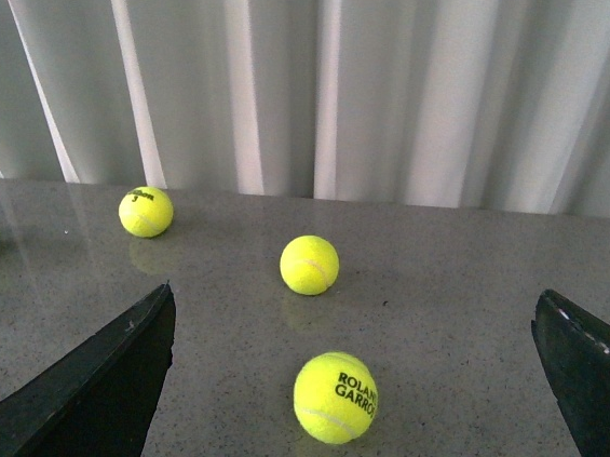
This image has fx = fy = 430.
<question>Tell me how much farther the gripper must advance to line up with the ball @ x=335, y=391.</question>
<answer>13.0 centimetres</answer>
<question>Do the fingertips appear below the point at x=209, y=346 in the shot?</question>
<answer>no</answer>
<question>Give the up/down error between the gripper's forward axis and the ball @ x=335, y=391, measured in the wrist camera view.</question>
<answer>down by 21.2 centimetres</answer>
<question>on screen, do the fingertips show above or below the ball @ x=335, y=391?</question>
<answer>above</answer>
